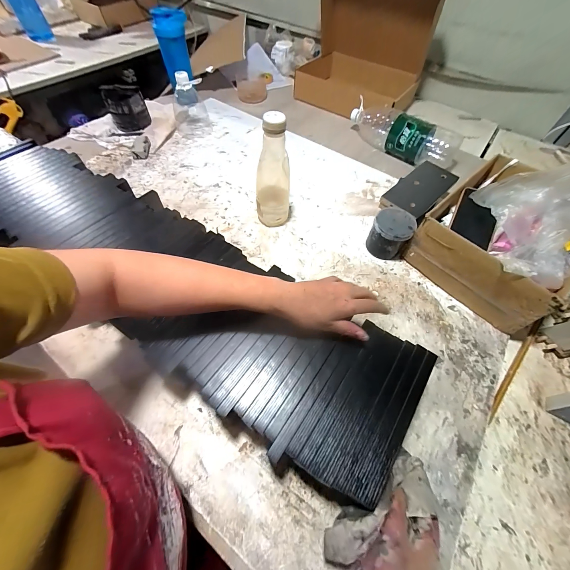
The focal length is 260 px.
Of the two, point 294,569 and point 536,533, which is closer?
point 294,569

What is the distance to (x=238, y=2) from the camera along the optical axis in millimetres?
1248

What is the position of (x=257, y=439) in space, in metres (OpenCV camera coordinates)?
(-0.040, 0.225, 0.380)

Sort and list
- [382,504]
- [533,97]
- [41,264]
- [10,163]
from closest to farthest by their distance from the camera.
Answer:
[41,264] → [382,504] → [10,163] → [533,97]

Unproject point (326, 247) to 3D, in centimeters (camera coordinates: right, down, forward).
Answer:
(9.3, -8.5, 58.4)

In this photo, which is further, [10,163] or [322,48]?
[322,48]

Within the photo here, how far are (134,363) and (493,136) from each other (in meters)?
1.250

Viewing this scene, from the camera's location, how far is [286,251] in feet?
1.871

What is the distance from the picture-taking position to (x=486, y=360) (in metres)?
0.468

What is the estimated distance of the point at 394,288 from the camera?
1.771ft

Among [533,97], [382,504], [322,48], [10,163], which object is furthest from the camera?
[322,48]

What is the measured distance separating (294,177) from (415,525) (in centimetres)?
69.9

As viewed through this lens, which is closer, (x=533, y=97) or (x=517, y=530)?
(x=517, y=530)

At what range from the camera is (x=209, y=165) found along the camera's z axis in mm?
730

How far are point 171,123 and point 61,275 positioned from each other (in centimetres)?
78.2

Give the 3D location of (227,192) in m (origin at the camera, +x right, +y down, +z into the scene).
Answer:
(-0.149, -0.240, 0.673)

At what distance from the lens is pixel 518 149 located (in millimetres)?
879

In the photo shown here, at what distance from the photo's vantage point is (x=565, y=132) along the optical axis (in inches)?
31.63

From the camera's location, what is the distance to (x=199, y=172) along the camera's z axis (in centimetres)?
70.7

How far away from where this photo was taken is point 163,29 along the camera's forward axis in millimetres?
744

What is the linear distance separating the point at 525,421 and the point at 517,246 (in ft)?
0.977

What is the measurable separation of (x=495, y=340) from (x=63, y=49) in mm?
2046

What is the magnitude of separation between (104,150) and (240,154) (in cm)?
39.7
